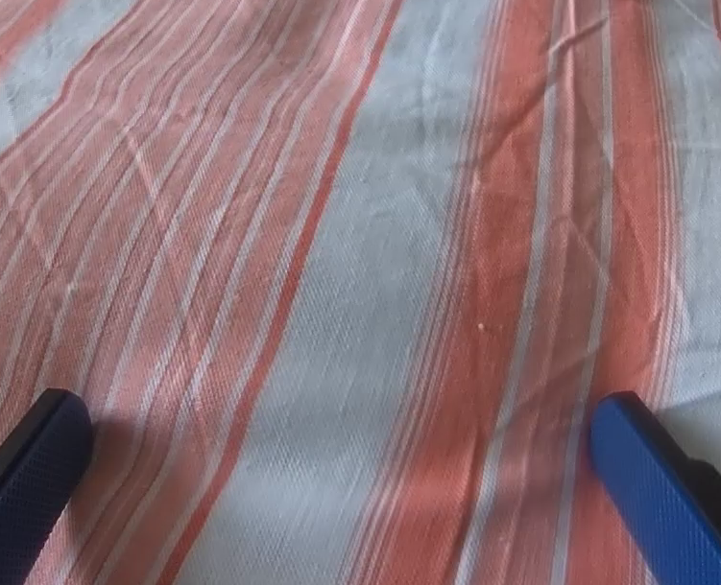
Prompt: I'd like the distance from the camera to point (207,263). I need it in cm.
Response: 11.1cm

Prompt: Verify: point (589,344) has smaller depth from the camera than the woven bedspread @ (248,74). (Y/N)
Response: Y

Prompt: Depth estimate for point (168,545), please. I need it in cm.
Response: 8.5cm

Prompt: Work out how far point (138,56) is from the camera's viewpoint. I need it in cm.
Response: 14.5cm

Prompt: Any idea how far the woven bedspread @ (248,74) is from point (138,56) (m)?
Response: 0.035m

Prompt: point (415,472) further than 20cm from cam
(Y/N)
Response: N

